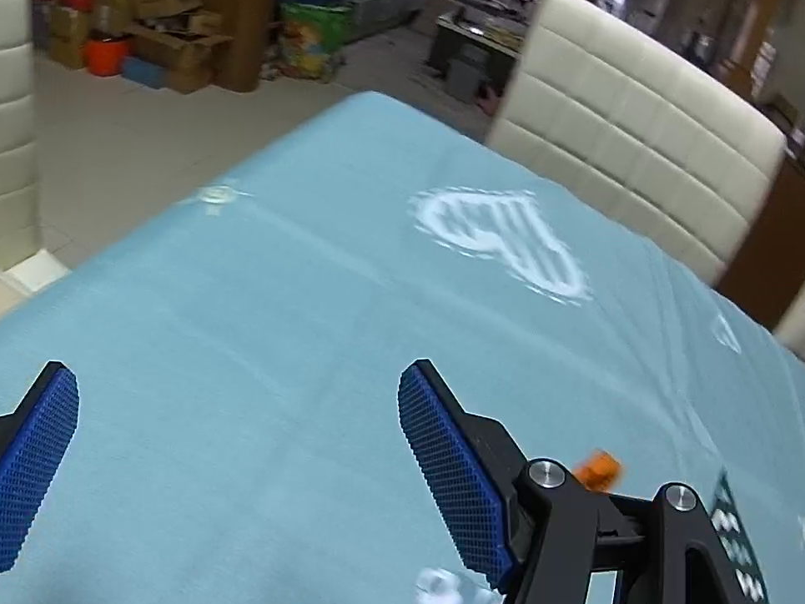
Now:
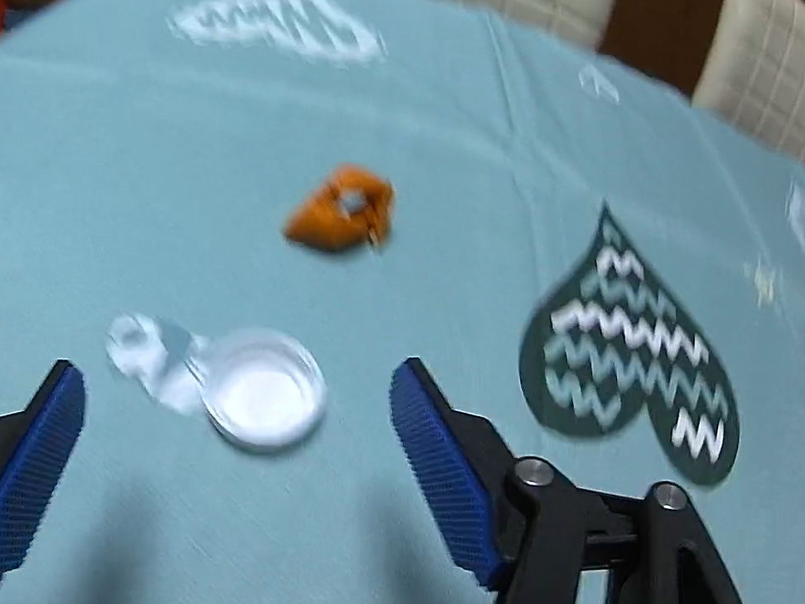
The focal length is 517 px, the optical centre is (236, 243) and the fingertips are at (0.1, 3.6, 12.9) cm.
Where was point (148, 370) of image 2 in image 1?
out of view
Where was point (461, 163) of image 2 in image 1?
[643, 427]
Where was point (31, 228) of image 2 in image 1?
[338, 457]
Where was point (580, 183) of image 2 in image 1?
[711, 447]
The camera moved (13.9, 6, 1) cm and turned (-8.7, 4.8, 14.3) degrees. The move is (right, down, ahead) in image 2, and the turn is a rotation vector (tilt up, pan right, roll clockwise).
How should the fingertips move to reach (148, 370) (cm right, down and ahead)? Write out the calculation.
In image 1: out of view, so can't triangulate
Depth by eye ≈ 18.0 cm
Right of the camera ≈ -3.1 cm
Down from the camera ≈ 4.6 cm
Offset = (right, down, depth) − fingertips = (-3.1, 4.6, 18.0) − (0.1, 3.6, 12.9) = (-3.2, 1.0, 5.1) cm
Between the fingers? no
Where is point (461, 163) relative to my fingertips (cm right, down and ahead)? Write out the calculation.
In image 1: (643, 427)
Lens distortion: too large to triangulate
Depth by eye ≈ 26.8 cm
Right of the camera ≈ 12.7 cm
Down from the camera ≈ -4.5 cm
Offset = (right, down, depth) − fingertips = (12.7, -4.5, 26.8) − (0.1, 3.6, 12.9) = (12.6, -8.1, 13.9) cm
Between the fingers? no
